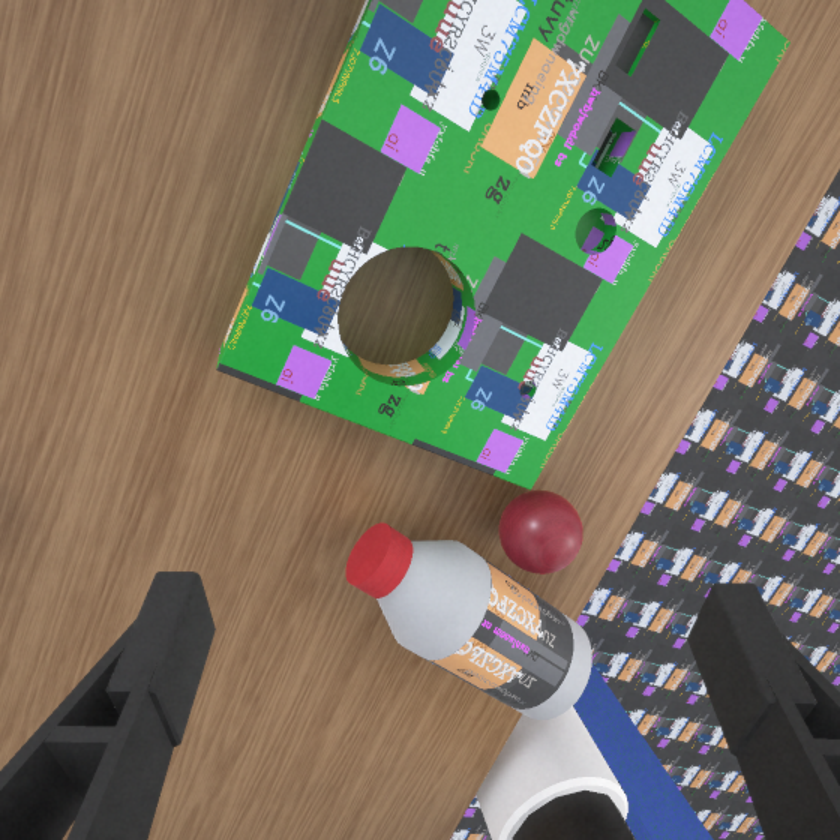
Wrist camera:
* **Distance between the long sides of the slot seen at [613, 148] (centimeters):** 1.0 centimetres
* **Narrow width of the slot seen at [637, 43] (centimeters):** 0.7 centimetres
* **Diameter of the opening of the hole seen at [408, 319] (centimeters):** 5.3 centimetres
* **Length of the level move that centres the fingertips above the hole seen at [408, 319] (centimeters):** 3.8 centimetres
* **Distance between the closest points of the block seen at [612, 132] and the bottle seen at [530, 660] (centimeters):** 3.8 centimetres
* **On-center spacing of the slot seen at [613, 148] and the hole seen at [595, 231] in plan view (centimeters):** 3.0 centimetres
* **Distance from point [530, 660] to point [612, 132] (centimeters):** 22.8 centimetres
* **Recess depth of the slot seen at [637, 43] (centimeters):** 0.4 centimetres
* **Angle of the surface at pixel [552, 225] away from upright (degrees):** 90°
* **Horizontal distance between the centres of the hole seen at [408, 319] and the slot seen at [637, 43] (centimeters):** 12.6 centimetres
